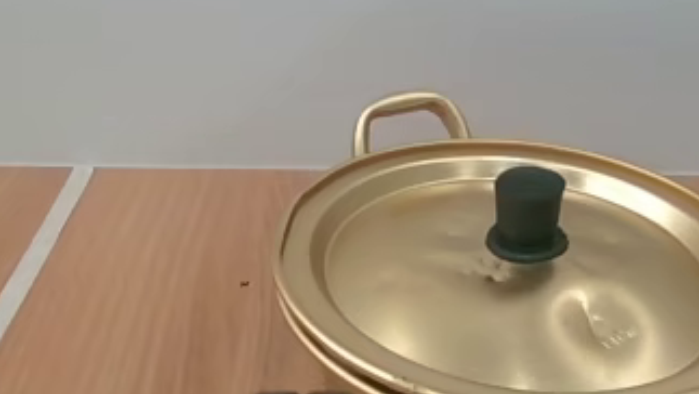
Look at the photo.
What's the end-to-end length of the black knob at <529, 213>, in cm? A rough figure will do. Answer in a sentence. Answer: Taking its longest dimension, the black knob at <529, 213> measures about 3 cm.
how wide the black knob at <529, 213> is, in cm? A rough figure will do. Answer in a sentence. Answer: The width across the black knob at <529, 213> works out to 2 cm.
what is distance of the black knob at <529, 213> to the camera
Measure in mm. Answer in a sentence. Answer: Looking through the camera, the black knob at <529, 213> is about 273 mm away.
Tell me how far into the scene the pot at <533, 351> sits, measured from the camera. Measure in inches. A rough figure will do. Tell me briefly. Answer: The pot at <533, 351> is at a depth of 10 in.
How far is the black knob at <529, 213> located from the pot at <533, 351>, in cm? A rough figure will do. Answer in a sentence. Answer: In the real scene, the black knob at <529, 213> and the pot at <533, 351> are separated by 5 cm, point to point.
